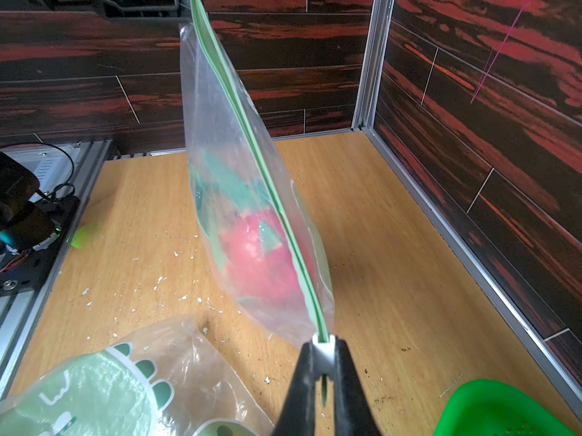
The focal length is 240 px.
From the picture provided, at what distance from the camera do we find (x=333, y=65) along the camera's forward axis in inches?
26.57

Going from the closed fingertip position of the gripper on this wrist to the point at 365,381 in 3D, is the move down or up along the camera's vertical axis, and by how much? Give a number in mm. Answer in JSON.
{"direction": "down", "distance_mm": 160}

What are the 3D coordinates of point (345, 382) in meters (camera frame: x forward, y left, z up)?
(0.072, -0.017, -0.046)

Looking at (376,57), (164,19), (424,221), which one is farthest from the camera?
(376,57)

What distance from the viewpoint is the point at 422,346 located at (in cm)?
35.1

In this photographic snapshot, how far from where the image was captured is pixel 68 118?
26.17 inches

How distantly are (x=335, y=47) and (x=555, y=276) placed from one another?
0.660 metres

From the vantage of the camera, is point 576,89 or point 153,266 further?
point 153,266

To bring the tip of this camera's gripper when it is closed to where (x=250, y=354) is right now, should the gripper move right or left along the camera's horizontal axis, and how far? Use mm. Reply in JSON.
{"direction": "left", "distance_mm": 67}

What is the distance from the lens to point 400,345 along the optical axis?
1.164 feet

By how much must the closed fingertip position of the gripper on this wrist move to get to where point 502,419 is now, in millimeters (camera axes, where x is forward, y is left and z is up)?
(135, -207, -144)

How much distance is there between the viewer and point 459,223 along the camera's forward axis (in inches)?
18.95

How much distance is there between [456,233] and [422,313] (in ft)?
0.681

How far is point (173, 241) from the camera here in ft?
1.622

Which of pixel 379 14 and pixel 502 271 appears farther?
pixel 379 14

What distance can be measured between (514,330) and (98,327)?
64.7 cm

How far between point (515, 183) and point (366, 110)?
48.9cm

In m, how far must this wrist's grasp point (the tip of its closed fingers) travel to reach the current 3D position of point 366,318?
0.325

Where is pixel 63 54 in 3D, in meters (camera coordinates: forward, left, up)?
(0.576, 0.483, 0.326)

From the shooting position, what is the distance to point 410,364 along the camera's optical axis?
337mm

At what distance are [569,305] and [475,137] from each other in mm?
279

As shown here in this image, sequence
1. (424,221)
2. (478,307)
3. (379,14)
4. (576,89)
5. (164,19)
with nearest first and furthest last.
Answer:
(164,19) → (576,89) → (478,307) → (424,221) → (379,14)

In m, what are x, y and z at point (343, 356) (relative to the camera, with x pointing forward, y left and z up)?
(0.083, -0.018, -0.044)

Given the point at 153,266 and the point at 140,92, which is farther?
the point at 140,92

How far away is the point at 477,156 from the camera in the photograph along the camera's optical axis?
1.348ft

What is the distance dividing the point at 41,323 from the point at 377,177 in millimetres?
669

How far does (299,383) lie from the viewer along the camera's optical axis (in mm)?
75
